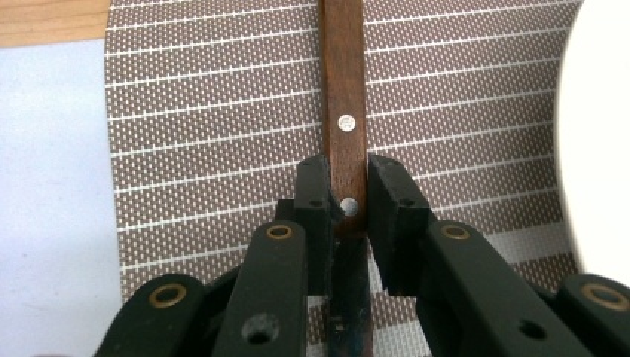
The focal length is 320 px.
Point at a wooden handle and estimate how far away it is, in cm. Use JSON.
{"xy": [346, 165], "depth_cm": 9.7}
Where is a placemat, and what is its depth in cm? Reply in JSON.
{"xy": [213, 60], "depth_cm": 12.6}
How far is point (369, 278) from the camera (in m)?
0.096
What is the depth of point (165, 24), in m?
0.129
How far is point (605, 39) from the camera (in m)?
0.097
